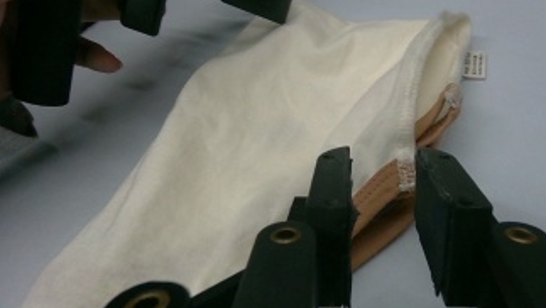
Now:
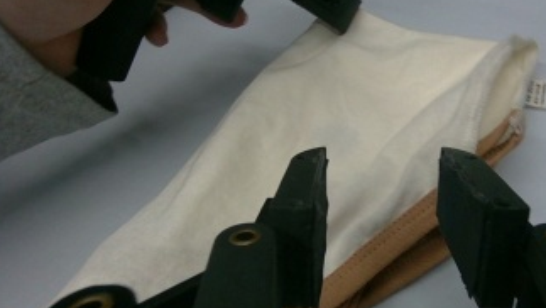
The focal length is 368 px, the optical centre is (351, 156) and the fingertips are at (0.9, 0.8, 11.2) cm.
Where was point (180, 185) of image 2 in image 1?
[123, 198]
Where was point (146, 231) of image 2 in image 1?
[91, 250]
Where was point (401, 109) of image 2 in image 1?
[345, 96]
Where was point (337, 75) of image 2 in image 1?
[278, 68]
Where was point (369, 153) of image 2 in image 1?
[316, 143]
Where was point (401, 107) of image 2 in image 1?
[345, 94]
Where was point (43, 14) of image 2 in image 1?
out of view
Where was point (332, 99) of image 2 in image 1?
[275, 93]
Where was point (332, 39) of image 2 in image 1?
[269, 32]
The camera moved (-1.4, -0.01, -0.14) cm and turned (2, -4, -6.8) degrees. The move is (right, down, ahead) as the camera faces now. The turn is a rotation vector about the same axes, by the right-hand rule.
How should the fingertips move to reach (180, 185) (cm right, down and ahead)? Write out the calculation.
In image 1: (123, 198)
Lens distortion: small
With the camera's turn undone = (123, 198) rotated by (-2, 4, 6.8) degrees = (152, 184)
Disparity in x = 152 − 180 = -28 px
Pixels from centre = 152 − 351 = -199 px
Depth = (focal length × move right − pixels from centre × move ahead) ÷ disparity = (368 × (-1.4) − (-199) × (-0.14)) ÷ (-28) = (-515.2 − 27.86) ÷ (-28) = -543.06 ÷ (-28) = 19.4 cm
Right of the camera = (x − centre x) × depth ÷ focal length = (180 − 351) × 19.4 ÷ 368 = -9.0 cm
Down from the camera = (y − centre y) × depth ÷ focal length = (185 − 156) × 19.4 ÷ 368 = 1.5 cm
Offset = (right, down, depth) − fingertips = (-9.0, 1.5, 19.4) − (0.9, 0.8, 11.2) = (-9.9, 0.7, 8.2) cm
Between the fingers? no
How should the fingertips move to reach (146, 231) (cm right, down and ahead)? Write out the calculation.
In image 1: (91, 250)
Lens distortion: small
With the camera's turn undone = (91, 250) rotated by (-2, 4, 6.8) degrees = (116, 230)
Disparity in x = 116 − 146 = -30 px
Pixels from centre = 116 − 351 = -235 px
Depth = (focal length × move right − pixels from centre × move ahead) ÷ disparity = (368 × (-1.4) − (-235) × (-0.14)) ÷ (-30) = (-515.2 − 32.9) ÷ (-30) = -548.1 ÷ (-30) = 18.3 cm
Right of the camera = (x − centre x) × depth ÷ focal length = (146 − 351) × 18.3 ÷ 368 = -10.2 cm
Down from the camera = (y − centre y) × depth ÷ focal length = (231 − 156) × 18.3 ÷ 368 = 3.7 cm
Offset = (right, down, depth) − fingertips = (-10.2, 3.7, 18.3) − (0.9, 0.8, 11.2) = (-11.1, 2.9, 7.1) cm
Between the fingers? no
